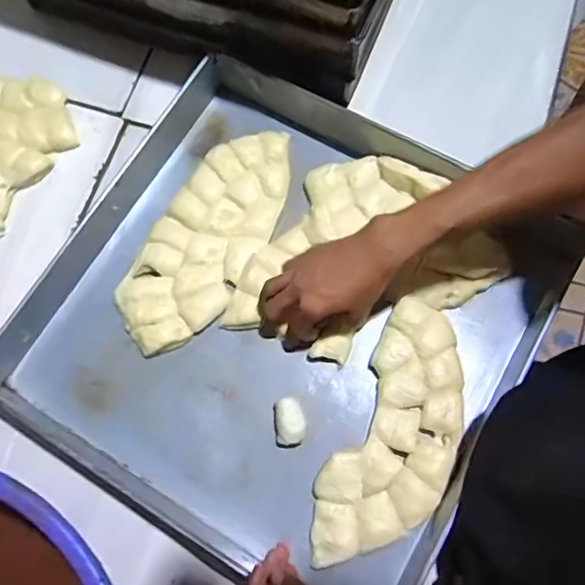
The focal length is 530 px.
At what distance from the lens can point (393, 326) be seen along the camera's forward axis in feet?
1.803

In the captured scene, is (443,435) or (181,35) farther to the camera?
(181,35)

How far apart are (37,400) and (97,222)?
0.203m

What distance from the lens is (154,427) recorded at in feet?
1.788

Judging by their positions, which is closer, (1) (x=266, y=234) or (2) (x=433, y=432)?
(2) (x=433, y=432)

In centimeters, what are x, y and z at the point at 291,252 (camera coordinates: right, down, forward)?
(-0.2, -4.4, 58.1)

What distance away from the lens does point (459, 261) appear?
0.607 m

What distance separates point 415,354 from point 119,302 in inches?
12.69

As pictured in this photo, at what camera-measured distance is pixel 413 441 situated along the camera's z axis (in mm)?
515

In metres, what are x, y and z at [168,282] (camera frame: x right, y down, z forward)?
(-0.136, -0.010, 0.573)

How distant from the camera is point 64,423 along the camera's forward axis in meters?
0.548

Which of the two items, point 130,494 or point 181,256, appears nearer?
point 130,494

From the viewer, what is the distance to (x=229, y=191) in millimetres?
609

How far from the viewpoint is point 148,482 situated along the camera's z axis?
0.526 m

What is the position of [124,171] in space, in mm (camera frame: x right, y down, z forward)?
(-190, -137, 597)

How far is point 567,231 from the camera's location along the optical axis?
22.65 inches

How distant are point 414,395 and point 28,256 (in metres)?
0.472

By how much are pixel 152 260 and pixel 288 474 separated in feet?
0.893

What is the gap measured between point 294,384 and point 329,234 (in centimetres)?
16.9

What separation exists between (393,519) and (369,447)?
0.069 m

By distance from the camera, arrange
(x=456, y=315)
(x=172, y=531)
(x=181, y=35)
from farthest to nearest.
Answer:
(x=181, y=35)
(x=456, y=315)
(x=172, y=531)

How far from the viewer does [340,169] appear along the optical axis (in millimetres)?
598

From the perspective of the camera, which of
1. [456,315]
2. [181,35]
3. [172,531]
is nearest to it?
[172,531]
